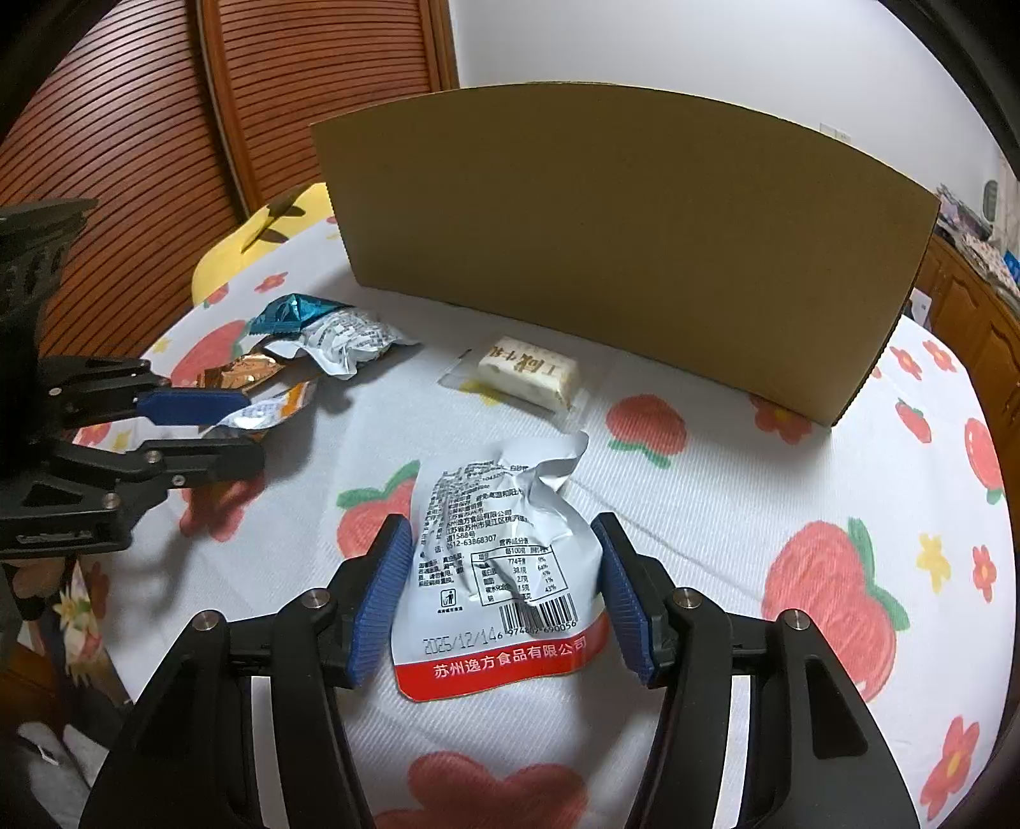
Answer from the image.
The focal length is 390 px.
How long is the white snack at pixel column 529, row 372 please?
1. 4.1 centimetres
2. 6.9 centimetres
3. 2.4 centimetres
1. 4.1 centimetres

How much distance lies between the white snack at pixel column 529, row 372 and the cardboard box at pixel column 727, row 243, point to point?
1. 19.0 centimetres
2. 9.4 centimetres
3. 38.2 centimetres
2. 9.4 centimetres

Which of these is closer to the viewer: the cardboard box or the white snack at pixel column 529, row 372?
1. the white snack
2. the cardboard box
2. the cardboard box

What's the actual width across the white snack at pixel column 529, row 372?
2.3 centimetres

